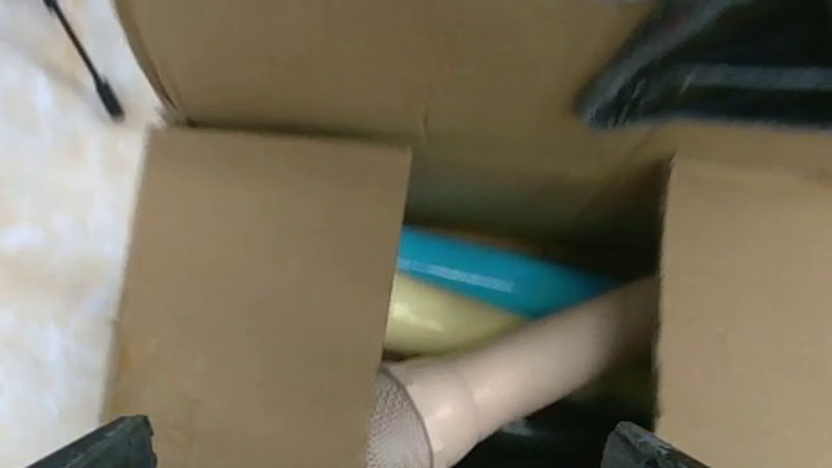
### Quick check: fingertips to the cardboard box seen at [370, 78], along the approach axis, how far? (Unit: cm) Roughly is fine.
14 cm

